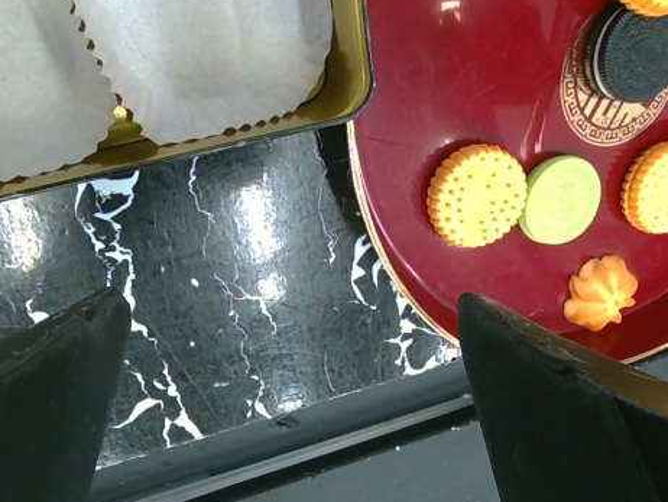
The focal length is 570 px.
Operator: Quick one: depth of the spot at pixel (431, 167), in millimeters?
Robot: Roughly 257 millimeters from the viewpoint.
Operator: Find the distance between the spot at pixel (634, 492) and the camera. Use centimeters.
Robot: 7.7 centimeters or so.
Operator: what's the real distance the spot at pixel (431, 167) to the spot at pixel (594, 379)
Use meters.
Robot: I'd say 0.177 meters.
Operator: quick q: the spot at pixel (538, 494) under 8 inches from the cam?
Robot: Yes
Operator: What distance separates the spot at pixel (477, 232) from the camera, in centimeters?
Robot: 26.5 centimeters from the camera.
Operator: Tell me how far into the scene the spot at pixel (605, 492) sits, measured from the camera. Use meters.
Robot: About 0.084 meters.
